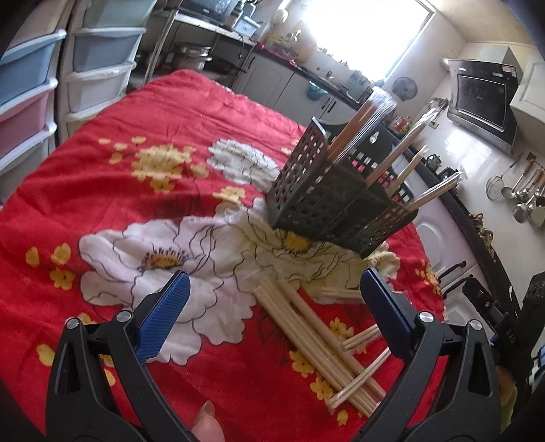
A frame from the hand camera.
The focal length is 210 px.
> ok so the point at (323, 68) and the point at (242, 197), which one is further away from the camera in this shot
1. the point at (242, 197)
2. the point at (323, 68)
2.
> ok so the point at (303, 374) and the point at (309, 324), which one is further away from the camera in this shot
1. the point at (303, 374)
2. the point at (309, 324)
2.
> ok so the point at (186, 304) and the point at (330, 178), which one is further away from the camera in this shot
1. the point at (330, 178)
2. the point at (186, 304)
1.
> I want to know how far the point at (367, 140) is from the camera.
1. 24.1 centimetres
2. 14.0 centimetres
1.
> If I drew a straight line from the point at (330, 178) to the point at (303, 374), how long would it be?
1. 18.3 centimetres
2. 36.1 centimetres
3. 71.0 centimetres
1.
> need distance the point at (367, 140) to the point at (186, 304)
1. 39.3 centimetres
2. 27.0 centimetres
2.
